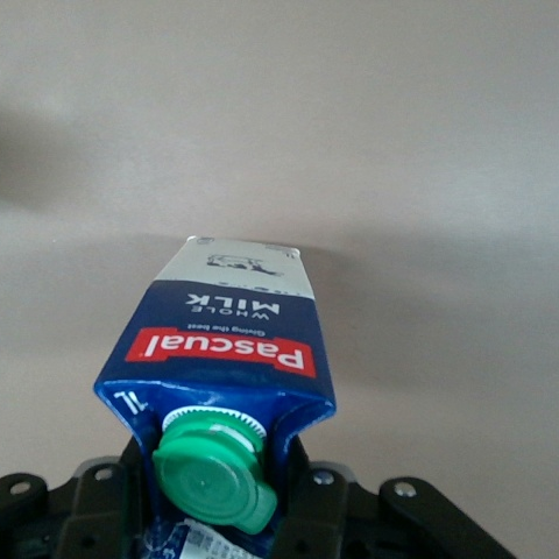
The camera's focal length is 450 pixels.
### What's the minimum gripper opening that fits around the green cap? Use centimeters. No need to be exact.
About 3 centimeters

